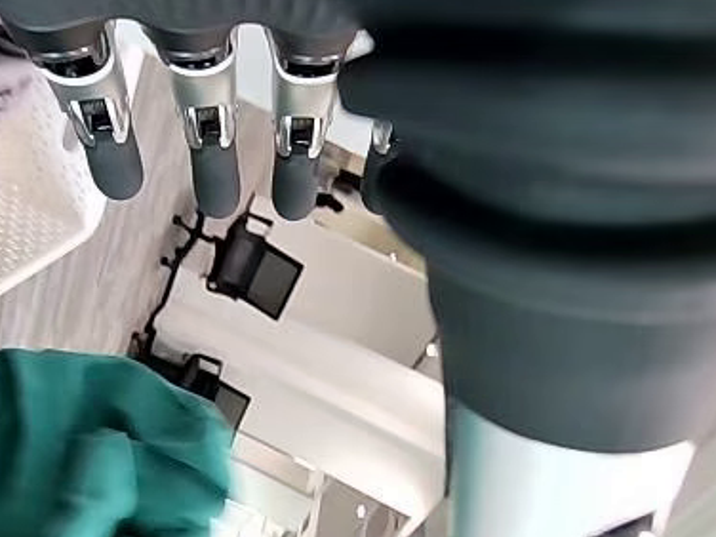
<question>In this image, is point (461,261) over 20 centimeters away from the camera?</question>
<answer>Nope</answer>
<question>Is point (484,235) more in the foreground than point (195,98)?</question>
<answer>Yep</answer>
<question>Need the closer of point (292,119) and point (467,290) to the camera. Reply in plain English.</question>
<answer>Point (467,290) is nearer.</answer>
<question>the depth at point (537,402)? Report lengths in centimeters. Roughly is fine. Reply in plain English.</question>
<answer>Estimated at 7 centimeters.</answer>
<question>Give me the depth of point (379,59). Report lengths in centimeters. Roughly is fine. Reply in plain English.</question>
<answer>The depth is 6 centimeters.</answer>
